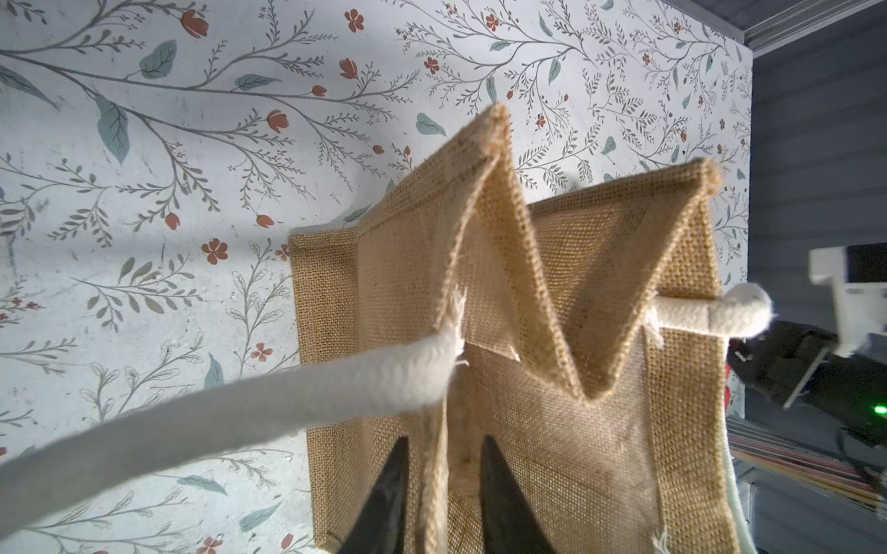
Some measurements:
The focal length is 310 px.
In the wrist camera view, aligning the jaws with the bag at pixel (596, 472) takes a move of 3.2 inches to the right and 2.9 inches down.
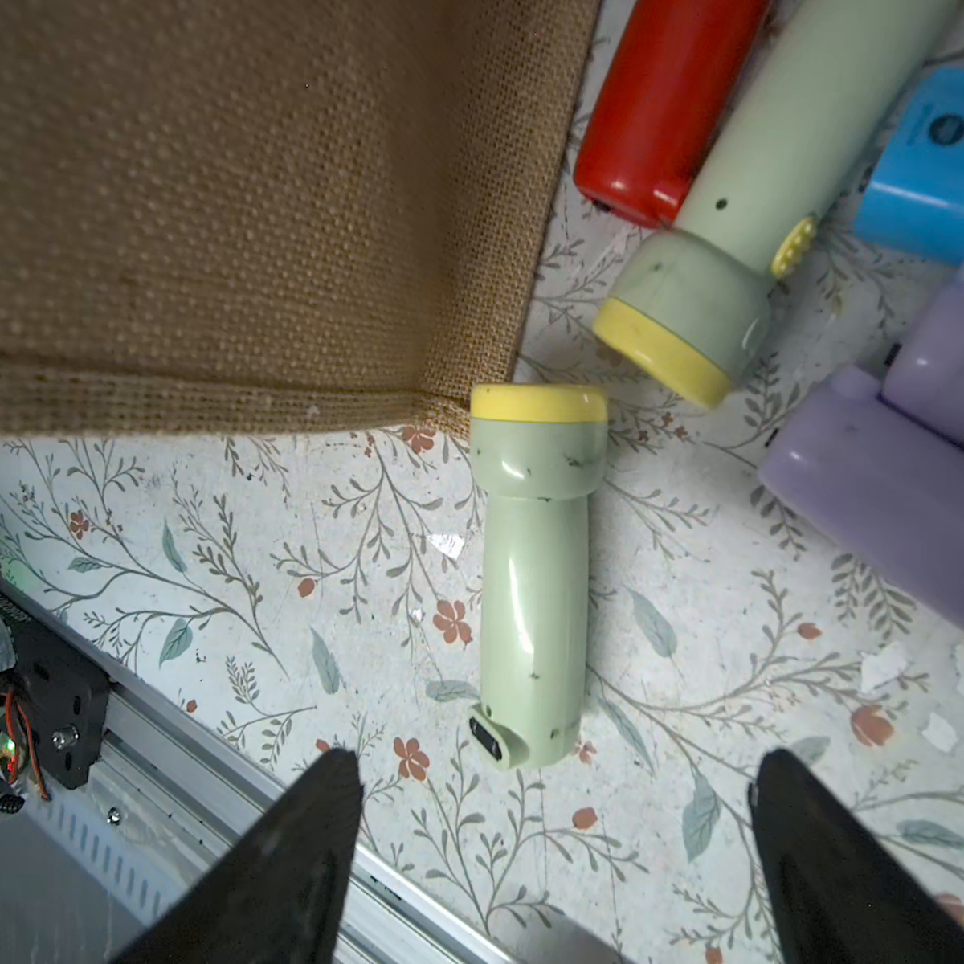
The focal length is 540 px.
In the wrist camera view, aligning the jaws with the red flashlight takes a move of 1.3 inches to the right and 4.7 inches up.
